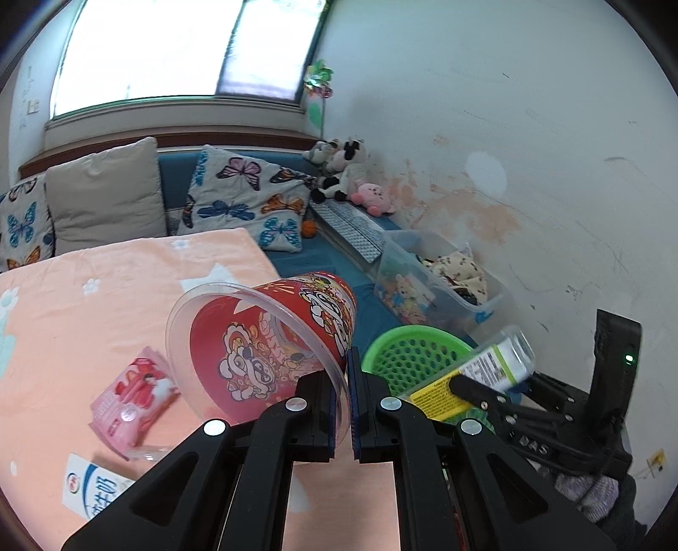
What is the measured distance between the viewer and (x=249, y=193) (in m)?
1.069

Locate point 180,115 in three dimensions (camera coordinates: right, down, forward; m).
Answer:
(-1.063, -1.167, 1.226)

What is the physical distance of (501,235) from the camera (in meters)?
0.806

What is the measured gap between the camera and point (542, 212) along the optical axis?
2.137ft

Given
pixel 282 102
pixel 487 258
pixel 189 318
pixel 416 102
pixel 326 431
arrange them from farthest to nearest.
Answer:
pixel 282 102 → pixel 416 102 → pixel 487 258 → pixel 189 318 → pixel 326 431

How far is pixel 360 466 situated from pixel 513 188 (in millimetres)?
944

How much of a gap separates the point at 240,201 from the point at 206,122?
3.132 feet

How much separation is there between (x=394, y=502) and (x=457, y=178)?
1058 millimetres

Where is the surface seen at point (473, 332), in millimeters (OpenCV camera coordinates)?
(548, 177, 950)

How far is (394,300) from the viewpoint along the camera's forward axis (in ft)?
3.015

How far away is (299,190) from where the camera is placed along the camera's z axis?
3.987ft

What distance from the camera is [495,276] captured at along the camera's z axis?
851 mm

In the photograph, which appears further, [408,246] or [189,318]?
[408,246]

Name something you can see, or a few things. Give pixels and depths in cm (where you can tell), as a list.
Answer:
- white wall (529,148): 62.5 cm
- blue sofa (348,271): 110.6 cm
- wide window (182,51)

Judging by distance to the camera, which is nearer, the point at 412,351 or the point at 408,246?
the point at 412,351

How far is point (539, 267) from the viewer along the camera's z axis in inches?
27.58

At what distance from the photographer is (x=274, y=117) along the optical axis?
1615 mm

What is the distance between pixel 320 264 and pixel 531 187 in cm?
88.9
